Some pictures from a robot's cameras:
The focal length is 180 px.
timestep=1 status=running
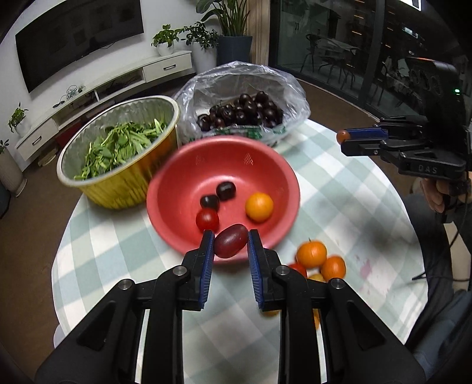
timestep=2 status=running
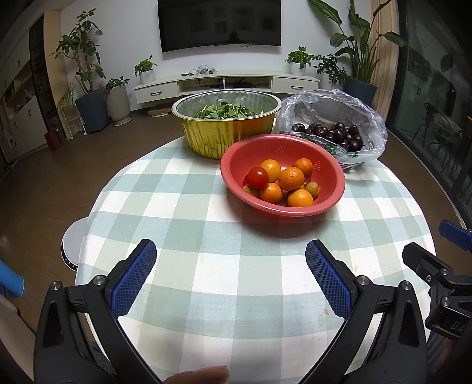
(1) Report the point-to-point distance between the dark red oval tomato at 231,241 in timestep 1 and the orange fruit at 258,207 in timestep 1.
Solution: 124 millimeters
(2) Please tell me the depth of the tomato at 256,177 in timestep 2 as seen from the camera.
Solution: 252 millimeters
